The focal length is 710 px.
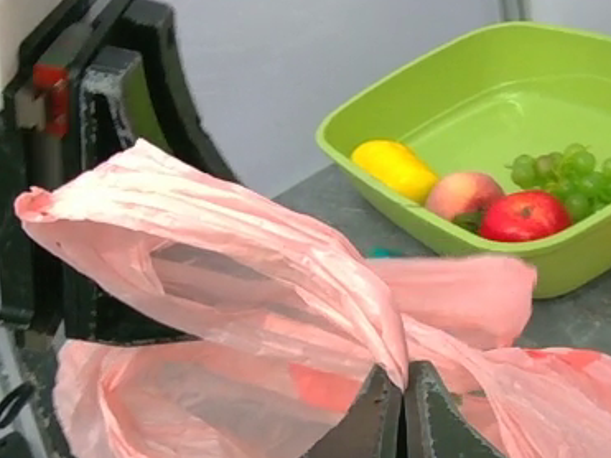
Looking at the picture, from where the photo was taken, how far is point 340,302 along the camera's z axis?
137 millimetres

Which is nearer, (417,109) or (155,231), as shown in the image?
(155,231)

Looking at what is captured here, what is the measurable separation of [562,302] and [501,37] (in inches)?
13.80

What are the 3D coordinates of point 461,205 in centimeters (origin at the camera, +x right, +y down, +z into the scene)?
(12.7, -1.9, 56.6)

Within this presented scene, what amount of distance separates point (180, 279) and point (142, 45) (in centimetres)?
10.1

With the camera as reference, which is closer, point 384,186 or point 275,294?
point 275,294

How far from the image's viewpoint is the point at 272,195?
89.2cm

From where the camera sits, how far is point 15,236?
0.218 m

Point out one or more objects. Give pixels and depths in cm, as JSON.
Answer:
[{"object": "yellow toy fruit", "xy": [396, 165], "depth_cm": 67.3}]

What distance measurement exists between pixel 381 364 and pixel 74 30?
14.2 cm

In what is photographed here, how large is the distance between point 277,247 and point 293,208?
2.085ft

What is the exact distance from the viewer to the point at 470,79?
790 mm

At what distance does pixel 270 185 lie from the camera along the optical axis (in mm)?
897

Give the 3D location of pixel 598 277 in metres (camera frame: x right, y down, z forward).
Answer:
(0.236, 0.038, 0.545)

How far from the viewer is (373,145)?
70.6 cm

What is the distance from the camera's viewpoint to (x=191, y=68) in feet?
2.626

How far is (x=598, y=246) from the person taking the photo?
49.3 centimetres
